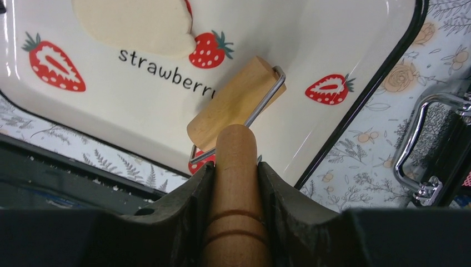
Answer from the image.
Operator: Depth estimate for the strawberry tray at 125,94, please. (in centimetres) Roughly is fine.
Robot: 26 cm
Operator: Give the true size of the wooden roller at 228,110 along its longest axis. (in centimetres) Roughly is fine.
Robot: 10 cm
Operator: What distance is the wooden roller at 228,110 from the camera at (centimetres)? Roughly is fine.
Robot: 21 cm
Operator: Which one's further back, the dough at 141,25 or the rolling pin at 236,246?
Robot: the dough
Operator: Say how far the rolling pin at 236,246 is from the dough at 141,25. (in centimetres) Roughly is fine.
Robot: 21 cm
